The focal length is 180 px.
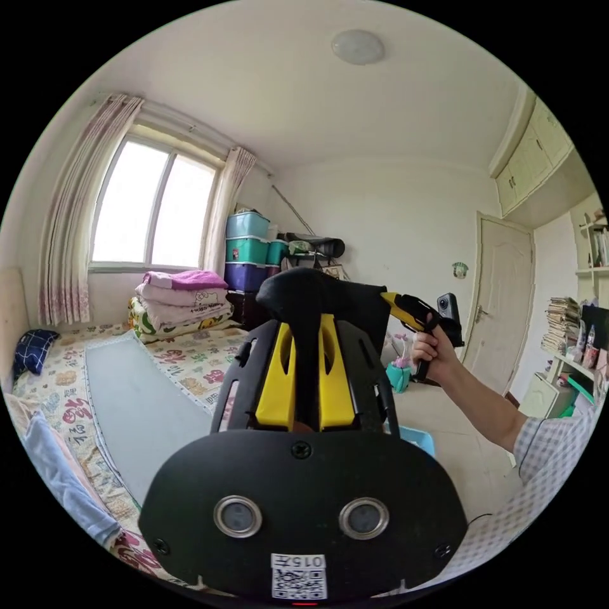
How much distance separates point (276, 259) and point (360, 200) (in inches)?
62.93

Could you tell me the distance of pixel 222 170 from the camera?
2.166 m

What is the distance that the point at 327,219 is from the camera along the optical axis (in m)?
2.673

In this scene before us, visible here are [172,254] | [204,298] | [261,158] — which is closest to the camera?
[204,298]

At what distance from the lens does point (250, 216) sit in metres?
2.104

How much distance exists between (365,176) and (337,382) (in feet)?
10.656

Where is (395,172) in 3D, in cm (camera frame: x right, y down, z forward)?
(139.9, -214.5, 205.2)

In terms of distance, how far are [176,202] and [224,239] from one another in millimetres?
965

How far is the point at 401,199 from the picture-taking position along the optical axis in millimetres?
2104

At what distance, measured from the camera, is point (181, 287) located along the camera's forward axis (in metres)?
1.379

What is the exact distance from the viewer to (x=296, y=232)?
2938mm

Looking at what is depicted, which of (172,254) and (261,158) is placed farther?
(261,158)

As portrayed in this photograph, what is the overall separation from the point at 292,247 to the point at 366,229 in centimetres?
114.8

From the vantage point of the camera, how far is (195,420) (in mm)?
628

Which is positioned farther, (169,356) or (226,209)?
(226,209)

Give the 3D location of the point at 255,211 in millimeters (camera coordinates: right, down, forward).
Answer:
(-684, -1345, 2151)

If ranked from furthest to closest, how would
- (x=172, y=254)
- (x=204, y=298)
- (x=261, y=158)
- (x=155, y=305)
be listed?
(x=261, y=158) > (x=172, y=254) > (x=204, y=298) > (x=155, y=305)

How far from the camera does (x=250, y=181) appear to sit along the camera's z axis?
2.624m

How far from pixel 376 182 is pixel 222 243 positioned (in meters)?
2.530

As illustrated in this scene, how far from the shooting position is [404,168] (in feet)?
6.471

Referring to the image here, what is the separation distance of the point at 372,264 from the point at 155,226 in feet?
10.185

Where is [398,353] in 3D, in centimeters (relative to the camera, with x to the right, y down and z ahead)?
(132.1, 61.1, 227.9)
